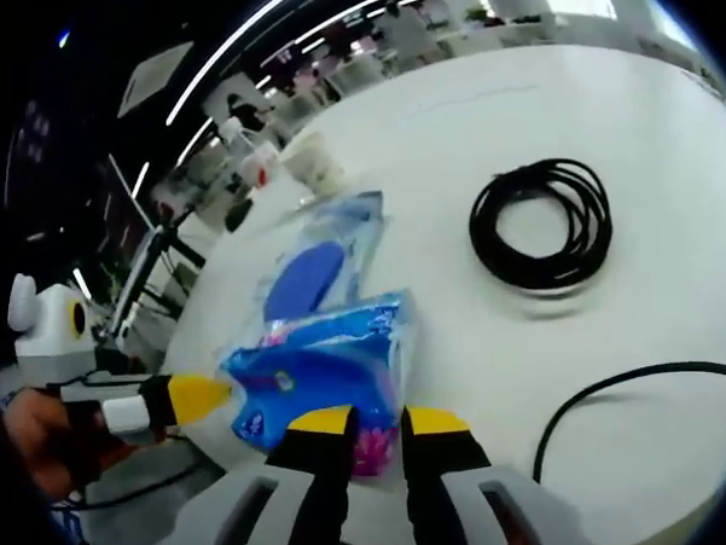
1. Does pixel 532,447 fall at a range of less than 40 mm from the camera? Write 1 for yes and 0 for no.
0
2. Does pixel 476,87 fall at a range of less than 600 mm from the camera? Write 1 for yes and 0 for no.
1
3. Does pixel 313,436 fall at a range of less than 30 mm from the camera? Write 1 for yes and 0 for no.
0
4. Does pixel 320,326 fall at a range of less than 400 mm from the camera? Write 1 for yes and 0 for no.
1
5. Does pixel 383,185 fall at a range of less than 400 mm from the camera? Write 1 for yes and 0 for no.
1
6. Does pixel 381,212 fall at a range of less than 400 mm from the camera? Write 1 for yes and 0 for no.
1
